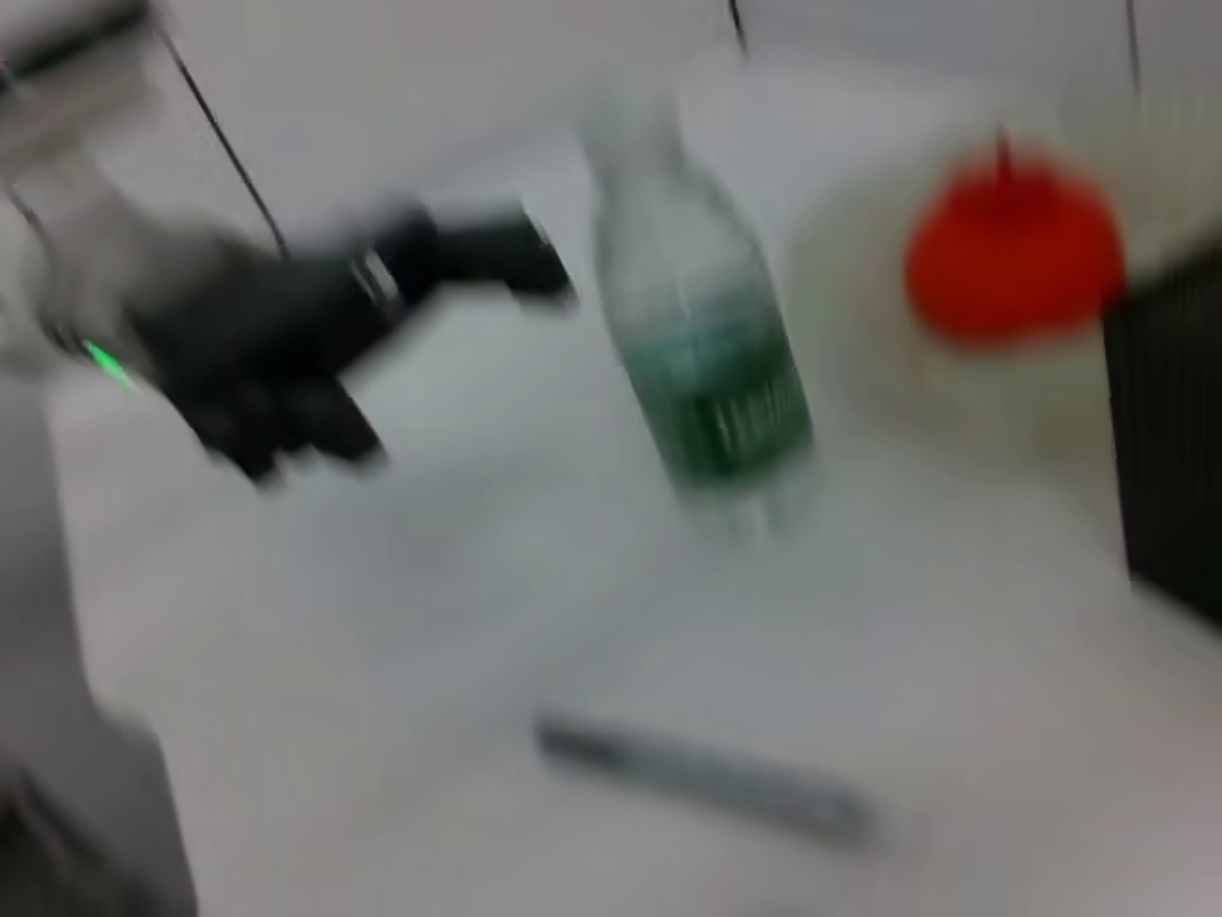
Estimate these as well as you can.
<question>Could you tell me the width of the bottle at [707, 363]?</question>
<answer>about 2.2 inches</answer>
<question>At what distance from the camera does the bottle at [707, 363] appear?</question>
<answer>about 15.2 inches</answer>
